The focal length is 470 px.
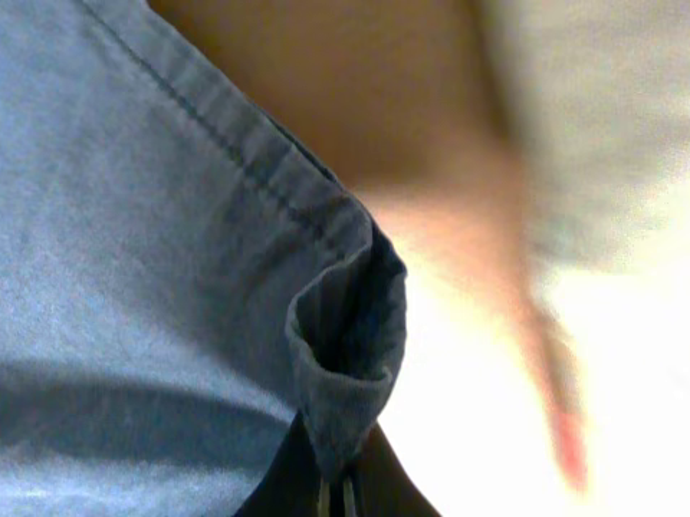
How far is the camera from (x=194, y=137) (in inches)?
5.49

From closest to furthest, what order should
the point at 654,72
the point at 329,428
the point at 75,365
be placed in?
the point at 329,428 → the point at 654,72 → the point at 75,365

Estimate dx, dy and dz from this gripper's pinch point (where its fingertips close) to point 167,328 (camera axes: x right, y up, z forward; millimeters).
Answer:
(-56, 11, 58)

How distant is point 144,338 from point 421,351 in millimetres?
93

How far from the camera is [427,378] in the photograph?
161 mm

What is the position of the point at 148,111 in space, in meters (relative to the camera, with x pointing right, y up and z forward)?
(-0.059, 0.044, 0.138)

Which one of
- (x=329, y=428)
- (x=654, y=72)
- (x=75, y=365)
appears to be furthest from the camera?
(x=75, y=365)

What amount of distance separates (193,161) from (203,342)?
5.9 cm

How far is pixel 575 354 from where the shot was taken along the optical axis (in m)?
0.156

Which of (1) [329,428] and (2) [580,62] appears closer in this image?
(1) [329,428]

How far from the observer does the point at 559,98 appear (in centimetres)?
13.4

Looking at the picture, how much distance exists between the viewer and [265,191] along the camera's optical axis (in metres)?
0.142

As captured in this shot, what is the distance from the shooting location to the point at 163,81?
135 millimetres

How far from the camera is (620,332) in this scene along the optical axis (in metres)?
0.153

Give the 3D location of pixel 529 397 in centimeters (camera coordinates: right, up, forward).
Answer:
(6.3, -4.8, 16.2)

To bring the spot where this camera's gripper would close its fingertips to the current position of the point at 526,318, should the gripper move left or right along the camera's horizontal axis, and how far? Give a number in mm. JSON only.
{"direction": "right", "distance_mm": 62}

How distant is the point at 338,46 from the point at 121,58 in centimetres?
6.4

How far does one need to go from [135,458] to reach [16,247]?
8.4 centimetres

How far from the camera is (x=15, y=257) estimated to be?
15.0 cm

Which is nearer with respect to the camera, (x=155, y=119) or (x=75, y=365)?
(x=155, y=119)

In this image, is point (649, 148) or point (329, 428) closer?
point (329, 428)

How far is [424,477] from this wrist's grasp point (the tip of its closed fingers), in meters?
0.097

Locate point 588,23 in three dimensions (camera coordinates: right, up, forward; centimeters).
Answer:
(6.6, 6.4, 12.7)

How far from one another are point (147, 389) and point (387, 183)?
10.7 cm

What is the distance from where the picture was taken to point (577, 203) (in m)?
0.142

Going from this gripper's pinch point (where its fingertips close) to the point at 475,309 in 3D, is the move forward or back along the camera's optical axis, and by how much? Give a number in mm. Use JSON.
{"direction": "forward", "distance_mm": 58}

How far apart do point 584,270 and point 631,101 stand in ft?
0.166
